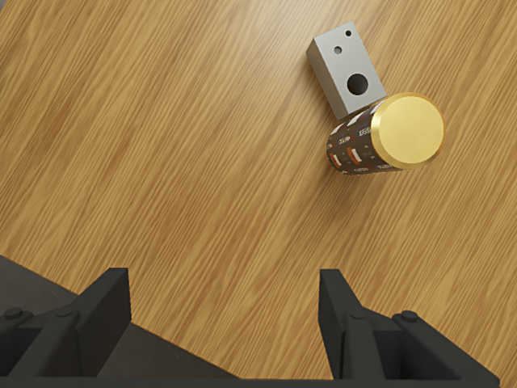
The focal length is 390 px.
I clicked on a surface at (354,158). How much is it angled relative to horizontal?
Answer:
90°
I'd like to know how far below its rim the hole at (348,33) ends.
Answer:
0.3 inches
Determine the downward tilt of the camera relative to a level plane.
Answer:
86°
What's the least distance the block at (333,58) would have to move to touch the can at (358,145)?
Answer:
0.2 inches
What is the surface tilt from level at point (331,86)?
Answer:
89°
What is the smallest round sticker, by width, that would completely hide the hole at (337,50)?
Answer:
0.3 inches
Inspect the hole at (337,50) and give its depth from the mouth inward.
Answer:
0.2 inches
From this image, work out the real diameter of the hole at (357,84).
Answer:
0.8 inches
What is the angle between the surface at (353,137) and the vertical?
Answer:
0°
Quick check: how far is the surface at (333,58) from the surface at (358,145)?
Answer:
4.2 inches
